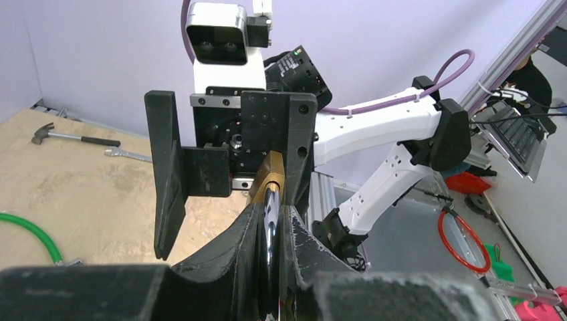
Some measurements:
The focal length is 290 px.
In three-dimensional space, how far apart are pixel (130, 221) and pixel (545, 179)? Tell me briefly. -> I'd say 2.947 m.
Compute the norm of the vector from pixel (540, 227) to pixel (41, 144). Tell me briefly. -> 3.100 m or so.
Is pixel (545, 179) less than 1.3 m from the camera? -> No
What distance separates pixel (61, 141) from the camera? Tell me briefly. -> Somewhere near 0.664 m.
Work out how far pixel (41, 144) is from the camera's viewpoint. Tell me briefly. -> Its depth is about 0.641 m.
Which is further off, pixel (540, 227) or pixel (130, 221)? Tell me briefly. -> The more distant is pixel (540, 227).
